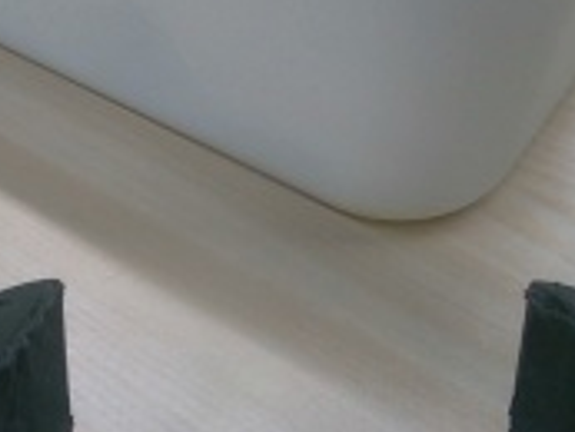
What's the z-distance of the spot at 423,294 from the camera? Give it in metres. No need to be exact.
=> about 0.17 metres
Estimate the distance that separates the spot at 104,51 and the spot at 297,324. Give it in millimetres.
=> about 88 millimetres
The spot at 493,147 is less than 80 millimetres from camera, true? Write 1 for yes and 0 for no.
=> 0
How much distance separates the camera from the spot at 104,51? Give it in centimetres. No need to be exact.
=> about 19 centimetres
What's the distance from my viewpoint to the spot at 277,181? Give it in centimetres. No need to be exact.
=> about 19 centimetres
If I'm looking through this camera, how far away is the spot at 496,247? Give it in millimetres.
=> about 183 millimetres
